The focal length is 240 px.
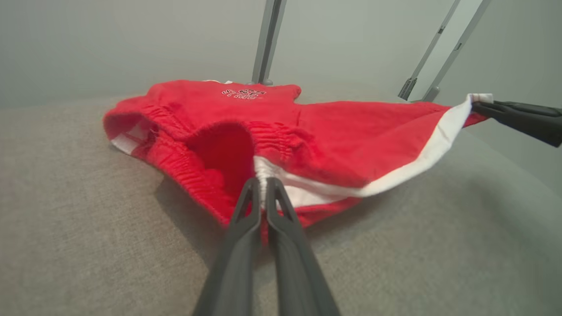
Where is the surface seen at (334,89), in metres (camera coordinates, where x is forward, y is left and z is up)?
(0.469, -0.099, 0.129)

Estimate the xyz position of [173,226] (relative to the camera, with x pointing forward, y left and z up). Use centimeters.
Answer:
(15.3, 7.0, -4.5)

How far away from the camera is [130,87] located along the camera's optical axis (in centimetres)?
54.3

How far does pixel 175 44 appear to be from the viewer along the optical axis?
55.1 centimetres

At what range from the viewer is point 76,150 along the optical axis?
7.27 inches

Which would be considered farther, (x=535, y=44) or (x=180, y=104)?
(x=535, y=44)

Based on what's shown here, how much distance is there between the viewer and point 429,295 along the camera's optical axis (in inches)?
6.69

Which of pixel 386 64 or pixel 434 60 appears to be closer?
pixel 386 64

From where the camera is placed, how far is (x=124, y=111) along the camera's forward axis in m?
0.172

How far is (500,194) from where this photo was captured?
0.318m

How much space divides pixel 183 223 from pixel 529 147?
1323 millimetres

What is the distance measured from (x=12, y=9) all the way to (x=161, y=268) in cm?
53.0

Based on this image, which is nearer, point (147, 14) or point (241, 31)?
point (147, 14)

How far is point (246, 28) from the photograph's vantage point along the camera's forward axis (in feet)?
2.081

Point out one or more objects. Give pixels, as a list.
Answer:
- elastic waistband (268, 132)

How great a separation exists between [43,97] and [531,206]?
841 millimetres

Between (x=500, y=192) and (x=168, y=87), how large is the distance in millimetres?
414

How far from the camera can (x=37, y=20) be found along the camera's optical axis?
0.382m
